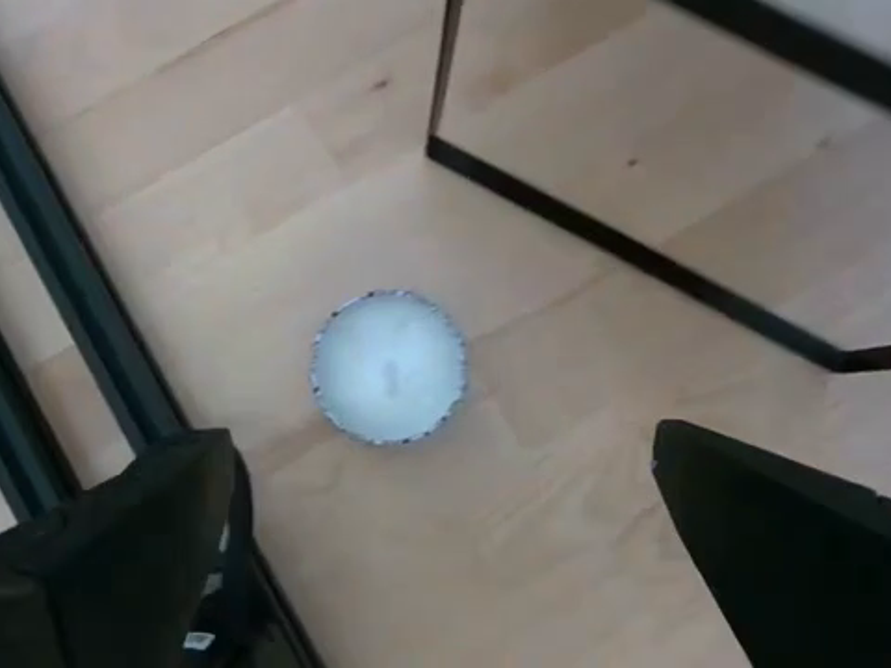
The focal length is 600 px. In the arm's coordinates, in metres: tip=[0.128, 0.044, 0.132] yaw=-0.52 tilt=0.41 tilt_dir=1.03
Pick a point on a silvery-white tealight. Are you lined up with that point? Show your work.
Silvery-white tealight: at (387, 368)
Where the gripper would land: (408, 412)
Gap right in the picture ≈ -0.008 m
Gap up in the picture ≈ 0.016 m
Picture right, in the arm's axes = (cos(yaw), sin(yaw)) = (cos(-0.52), sin(-0.52)) = (0.868, -0.497)
Picture up, in the arm's axes = (-sin(yaw), cos(yaw)) = (0.497, 0.868)
Move = gap right × picture right + gap up × picture up = -0.008 × (0.868, -0.497) + 0.016 × (0.497, 0.868) = (0.001, 0.018) m
Target = tip + move = (0.128, 0.044) + (0.001, 0.018) = (0.129, 0.062) m
Length of the move = √(0.001² + 0.018²) = 0.018 m
Lined up (within 0.02 m)? 0.018 < 0.02, so yes
